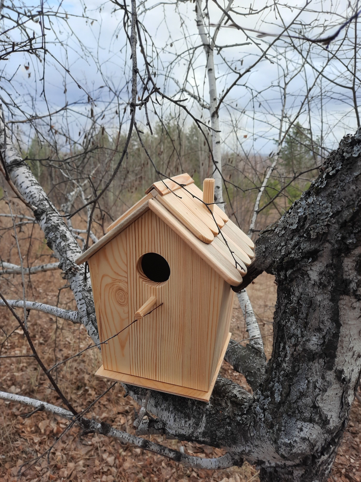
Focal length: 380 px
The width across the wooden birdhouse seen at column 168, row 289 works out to 17.9 cm.
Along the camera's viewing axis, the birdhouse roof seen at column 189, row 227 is 38.9 cm out.
